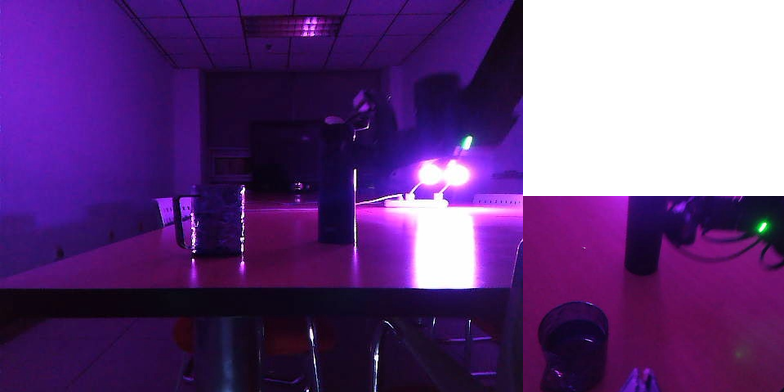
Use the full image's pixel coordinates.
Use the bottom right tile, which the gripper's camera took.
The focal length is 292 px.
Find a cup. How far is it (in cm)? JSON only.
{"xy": [574, 343], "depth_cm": 40.4}
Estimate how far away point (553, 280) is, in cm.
51.6
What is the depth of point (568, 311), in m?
0.372
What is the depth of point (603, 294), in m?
0.507
